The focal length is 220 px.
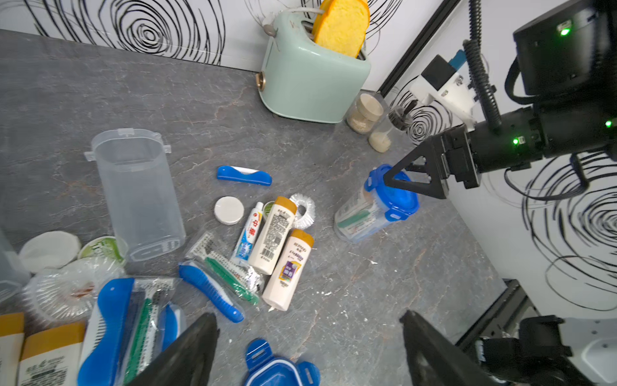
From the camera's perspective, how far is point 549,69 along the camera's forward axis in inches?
7.67

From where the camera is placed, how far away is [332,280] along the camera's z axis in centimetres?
38.1

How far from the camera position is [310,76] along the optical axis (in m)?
0.450

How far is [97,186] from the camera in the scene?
301 mm

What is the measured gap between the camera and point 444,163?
240mm

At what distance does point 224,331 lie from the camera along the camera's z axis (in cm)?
28.0

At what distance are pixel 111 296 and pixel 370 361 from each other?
0.357 m

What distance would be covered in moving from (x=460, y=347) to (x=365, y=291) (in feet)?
0.744

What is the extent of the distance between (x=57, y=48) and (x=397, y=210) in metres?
0.616

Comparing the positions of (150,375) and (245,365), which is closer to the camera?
(150,375)

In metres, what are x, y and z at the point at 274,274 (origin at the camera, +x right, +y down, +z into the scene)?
(-0.050, 0.114, 0.326)

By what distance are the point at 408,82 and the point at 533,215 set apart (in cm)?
54.9

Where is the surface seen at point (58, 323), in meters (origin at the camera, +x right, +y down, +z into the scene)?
(-0.253, 0.122, 0.218)

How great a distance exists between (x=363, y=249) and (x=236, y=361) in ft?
0.922

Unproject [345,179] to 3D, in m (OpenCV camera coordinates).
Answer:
(0.088, -0.031, 0.524)

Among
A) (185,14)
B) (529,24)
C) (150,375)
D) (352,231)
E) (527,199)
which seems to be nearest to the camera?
(150,375)

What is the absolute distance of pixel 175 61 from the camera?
18.74 inches

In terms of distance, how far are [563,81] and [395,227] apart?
36.5cm

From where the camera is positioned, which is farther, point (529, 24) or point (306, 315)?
point (306, 315)

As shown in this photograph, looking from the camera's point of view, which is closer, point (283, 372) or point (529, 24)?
point (529, 24)

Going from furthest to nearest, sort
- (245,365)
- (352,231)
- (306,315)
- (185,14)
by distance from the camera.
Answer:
1. (185,14)
2. (352,231)
3. (306,315)
4. (245,365)

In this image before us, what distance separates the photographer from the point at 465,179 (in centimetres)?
24.5

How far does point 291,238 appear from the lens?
1.197 feet
